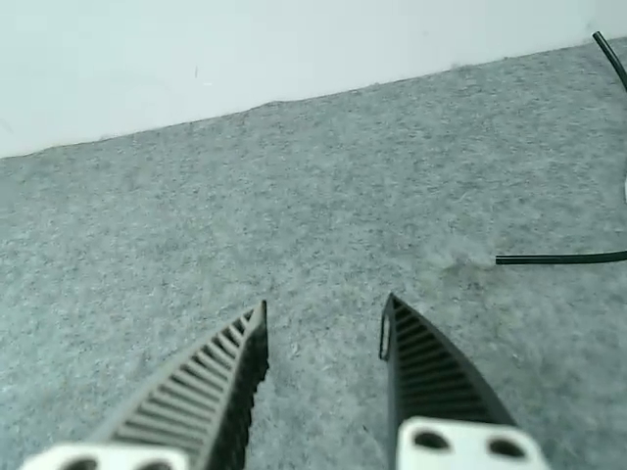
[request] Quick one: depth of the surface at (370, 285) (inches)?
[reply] 10.7 in, roughly.
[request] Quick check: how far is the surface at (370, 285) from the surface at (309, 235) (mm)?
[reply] Around 66 mm.
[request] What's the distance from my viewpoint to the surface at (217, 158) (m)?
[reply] 0.415 m, roughly.
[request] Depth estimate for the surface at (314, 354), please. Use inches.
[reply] The camera is 9.7 in from the surface at (314, 354).
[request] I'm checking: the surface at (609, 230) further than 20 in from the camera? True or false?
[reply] False.
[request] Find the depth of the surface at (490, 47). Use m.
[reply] 0.421 m, roughly.
